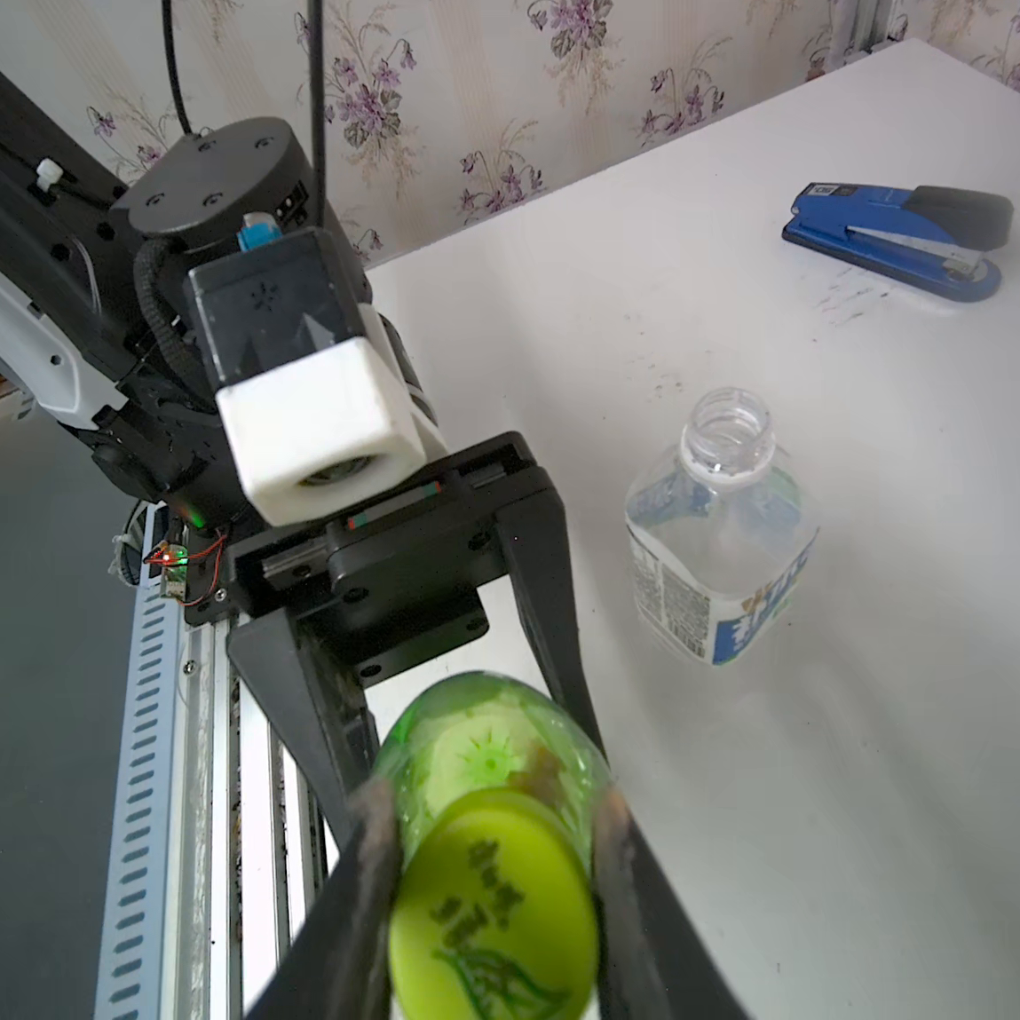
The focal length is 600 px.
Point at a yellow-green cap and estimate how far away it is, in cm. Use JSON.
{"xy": [495, 929], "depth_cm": 7.4}
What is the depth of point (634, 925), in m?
0.068
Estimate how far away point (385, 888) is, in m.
0.076
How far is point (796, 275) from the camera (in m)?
0.492
